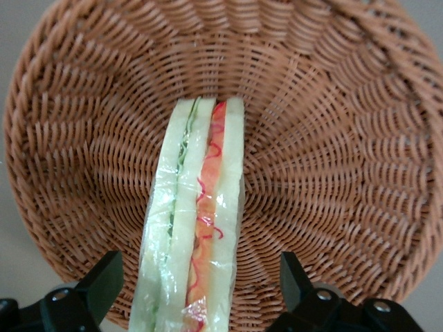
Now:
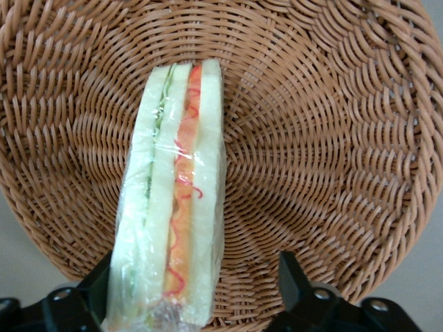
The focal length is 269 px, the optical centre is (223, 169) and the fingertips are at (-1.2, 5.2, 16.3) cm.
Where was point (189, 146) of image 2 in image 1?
[212, 187]
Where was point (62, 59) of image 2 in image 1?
[85, 86]
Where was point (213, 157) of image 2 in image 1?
[234, 198]
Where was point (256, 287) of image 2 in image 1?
[263, 309]
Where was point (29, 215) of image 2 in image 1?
[44, 236]
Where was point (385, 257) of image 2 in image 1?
[392, 292]
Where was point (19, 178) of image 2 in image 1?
[37, 200]
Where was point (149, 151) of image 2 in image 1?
[172, 188]
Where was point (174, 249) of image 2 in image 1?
[194, 289]
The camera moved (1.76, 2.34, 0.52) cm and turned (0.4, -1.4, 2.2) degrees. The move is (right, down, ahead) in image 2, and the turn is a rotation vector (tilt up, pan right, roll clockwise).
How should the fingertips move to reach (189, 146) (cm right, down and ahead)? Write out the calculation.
Match in image 1: (212, 187)
Lens distortion: small
With the camera's turn undone = (212, 187) rotated by (-0.4, 1.4, -2.2) degrees = (219, 189)
Disparity in y = 189 − 146 = 43 px
Pixels from centre = 189 − 169 = 20 px
Depth = (focal length × move down − pixels from centre × move ahead) / disparity = (269 × 2.34 − 20 × 0.52) / 43 = (629.46 − 10.4) / 43 = 619.06 / 43 = 14.4 cm
Right of the camera = (x − centre x) × depth / focal length = (189 − 223) × 14.4 / 269 = -1.8 cm
Down from the camera = (y − centre y) × depth / focal length = (146 − 169) × 14.4 / 269 = -1.2 cm
From the fingertips = (right, down, depth) − fingertips = (-1.8, -1.2, 14.4) − (-1.2, 5.2, 16.3) = (-0.6, -6.4, -1.9) cm
If I closed now, would that point be between the fingertips? no
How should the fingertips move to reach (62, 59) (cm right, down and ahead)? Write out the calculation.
Match in image 1: (85, 86)
Lens distortion: small
With the camera's turn undone = (85, 86) rotated by (-0.4, 1.4, -2.2) degrees = (90, 94)
Disparity in y = 94 − 59 = 35 px
Pixels from centre = 94 − 169 = -75 px
Depth = (focal length × move down − pixels from centre × move ahead) / disparity = (269 × 2.34 − (-75) × 0.52) / 35 = (629.46 − (-39)) / 35 = 668.46 / 35 = 19.1 cm
Right of the camera = (x − centre x) × depth / focal length = (62 − 223) × 19.1 / 269 = -11.4 cm
Down from the camera = (y − centre y) × depth / focal length = (59 − 169) × 19.1 / 269 = -7.8 cm
From the fingertips = (right, down, depth) − fingertips = (-11.4, -7.8, 19.1) − (-1.2, 5.2, 16.3) = (-10.2, -13.0, 2.8) cm
If I closed now, would that point be between the fingertips? no
